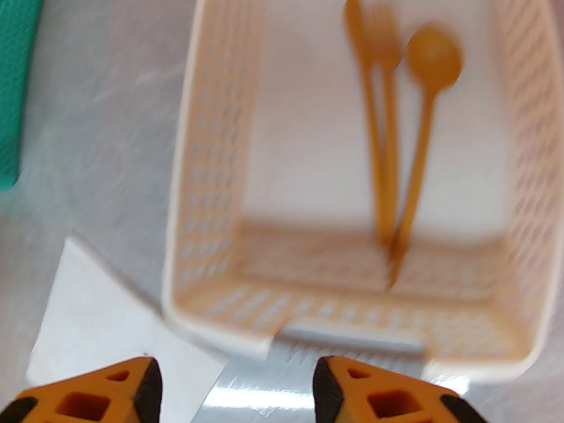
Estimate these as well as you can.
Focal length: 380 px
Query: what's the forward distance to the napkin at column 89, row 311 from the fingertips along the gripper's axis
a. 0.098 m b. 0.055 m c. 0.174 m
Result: c
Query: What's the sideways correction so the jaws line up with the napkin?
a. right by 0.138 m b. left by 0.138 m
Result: b
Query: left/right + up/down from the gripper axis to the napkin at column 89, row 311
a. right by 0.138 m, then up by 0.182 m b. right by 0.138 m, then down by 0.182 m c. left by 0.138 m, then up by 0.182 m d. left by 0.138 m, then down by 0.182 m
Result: d
